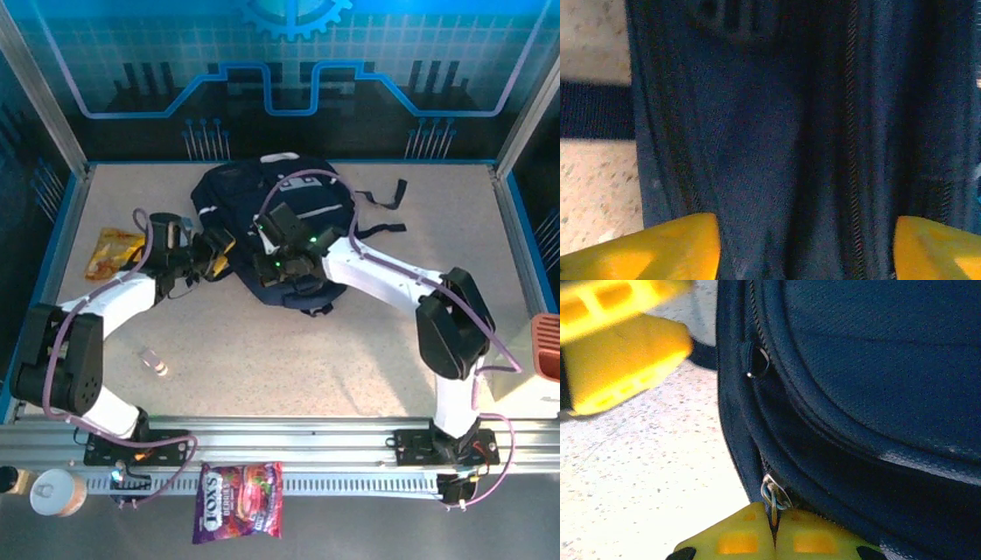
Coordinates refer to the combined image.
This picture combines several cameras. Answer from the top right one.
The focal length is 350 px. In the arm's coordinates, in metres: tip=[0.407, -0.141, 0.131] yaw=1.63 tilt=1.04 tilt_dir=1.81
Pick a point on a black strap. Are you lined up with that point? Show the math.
Black strap: pixel (566, 106)
Spot straight below the gripper: (577, 140)
Gap right in the image ~ -0.001 m
Gap up in the image ~ 0.016 m
Image right, in the arm's axes = (cos(yaw), sin(yaw)) = (cos(1.63), sin(1.63)) = (-0.059, 0.998)
Image up, in the arm's axes = (-sin(yaw), cos(yaw)) = (-0.998, -0.059)
Move = gap right * image right + gap up * image up = -0.001 * (-0.059, 0.998) + 0.016 * (-0.998, -0.059) = (-0.016, -0.002) m
Goal = tip + move = (0.407, -0.141) + (-0.016, -0.002) = (0.391, -0.143) m
Length of the move = sqrt((-0.016)**2 + (-0.002)**2) = 0.016 m
Lined up (within 0.02 m)? 0.016 < 0.02, so yes
